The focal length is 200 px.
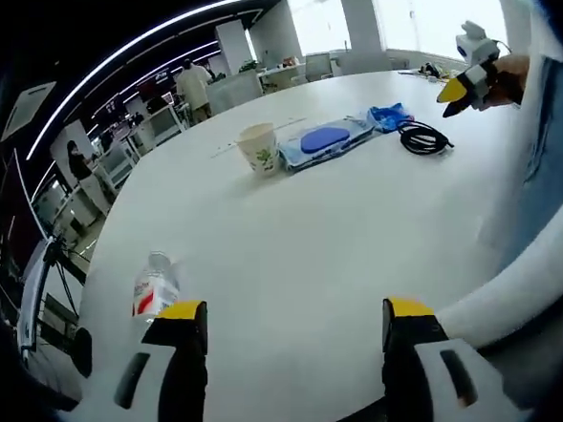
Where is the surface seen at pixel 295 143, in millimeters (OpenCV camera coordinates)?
(28, -139, 398)

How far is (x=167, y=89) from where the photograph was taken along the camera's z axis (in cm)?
251.3

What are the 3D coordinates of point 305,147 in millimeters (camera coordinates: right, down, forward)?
(45, -123, 373)

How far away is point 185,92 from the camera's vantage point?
86.24 inches

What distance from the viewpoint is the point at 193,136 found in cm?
78.9

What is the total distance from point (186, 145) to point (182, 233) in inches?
20.99

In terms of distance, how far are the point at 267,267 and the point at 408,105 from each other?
63.8 centimetres

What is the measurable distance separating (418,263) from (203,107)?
2980mm

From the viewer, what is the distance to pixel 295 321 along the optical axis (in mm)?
173

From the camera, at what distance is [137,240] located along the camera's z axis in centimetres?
35.0

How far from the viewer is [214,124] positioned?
2.669 feet

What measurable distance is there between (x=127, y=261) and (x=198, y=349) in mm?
364

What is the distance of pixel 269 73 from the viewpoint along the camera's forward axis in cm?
291.5

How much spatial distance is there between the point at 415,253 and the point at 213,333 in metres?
0.238

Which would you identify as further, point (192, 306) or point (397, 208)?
point (397, 208)

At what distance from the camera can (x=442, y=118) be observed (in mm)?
386

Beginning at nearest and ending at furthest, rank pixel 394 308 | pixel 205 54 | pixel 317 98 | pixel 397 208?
pixel 394 308 < pixel 397 208 < pixel 317 98 < pixel 205 54

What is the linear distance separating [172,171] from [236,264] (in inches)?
18.05

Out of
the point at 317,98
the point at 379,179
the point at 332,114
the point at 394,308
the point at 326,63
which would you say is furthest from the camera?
the point at 326,63

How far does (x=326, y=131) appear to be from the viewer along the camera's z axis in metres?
0.404

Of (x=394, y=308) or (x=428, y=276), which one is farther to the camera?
(x=428, y=276)

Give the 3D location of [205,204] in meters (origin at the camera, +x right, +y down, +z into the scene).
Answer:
(-0.143, -0.012, 0.357)

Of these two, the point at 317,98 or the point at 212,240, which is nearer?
the point at 212,240
